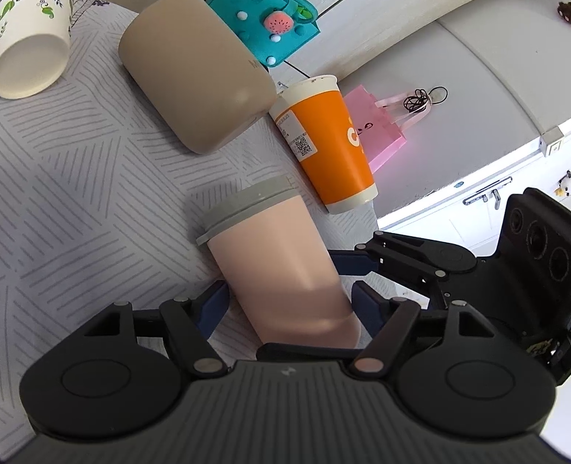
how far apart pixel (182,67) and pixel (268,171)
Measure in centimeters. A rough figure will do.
Approximately 13 cm.
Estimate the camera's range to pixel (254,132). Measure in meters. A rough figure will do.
0.24 m.
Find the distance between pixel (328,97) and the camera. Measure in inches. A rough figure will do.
Depth: 9 in.
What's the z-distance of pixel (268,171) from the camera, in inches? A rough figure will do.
It's roughly 9 in from the lens.
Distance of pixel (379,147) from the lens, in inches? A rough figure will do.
Around 33 in.
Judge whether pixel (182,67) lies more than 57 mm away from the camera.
yes
